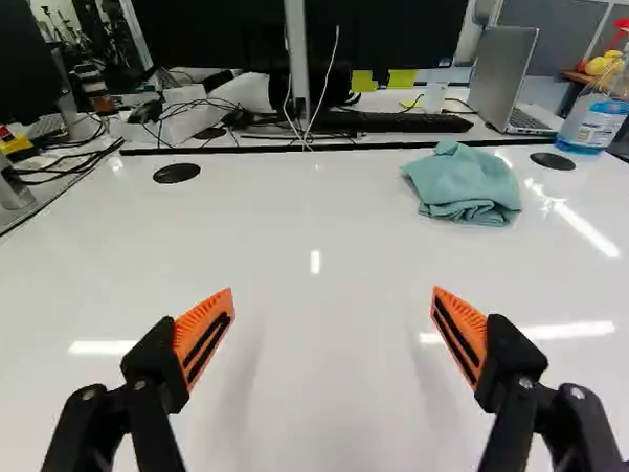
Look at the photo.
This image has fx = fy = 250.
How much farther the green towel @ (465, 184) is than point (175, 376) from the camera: 10 inches.
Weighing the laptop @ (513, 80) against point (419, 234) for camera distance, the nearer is point (419, 234).
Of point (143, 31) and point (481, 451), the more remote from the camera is point (143, 31).
